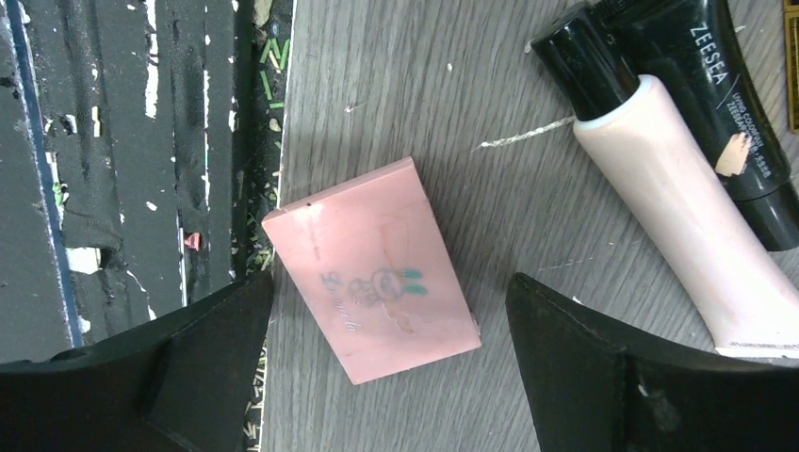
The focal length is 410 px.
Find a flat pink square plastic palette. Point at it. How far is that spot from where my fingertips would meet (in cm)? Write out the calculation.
Where the fingertips would meet: at (386, 280), depth ≈ 14.9 cm
Flat pink square plastic palette: at (372, 268), depth ≈ 13.4 cm
Forward = object depth − fingertip depth = 13.4 − 14.9 = -1.5 cm
Right of the fingertips ≈ -0.4 cm
Down from the fingertips ≈ -0.6 cm
Straight-line distance = √(forward² + right² + down²) = √((-1.5)² + (-0.4)² + (-0.6)²) = 1.7 cm
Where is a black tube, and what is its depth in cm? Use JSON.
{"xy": [715, 112], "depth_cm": 10.8}
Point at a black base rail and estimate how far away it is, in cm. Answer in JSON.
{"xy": [122, 169], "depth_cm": 13.0}
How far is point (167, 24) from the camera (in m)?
0.114
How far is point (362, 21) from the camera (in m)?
0.115
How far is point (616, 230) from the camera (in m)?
0.142
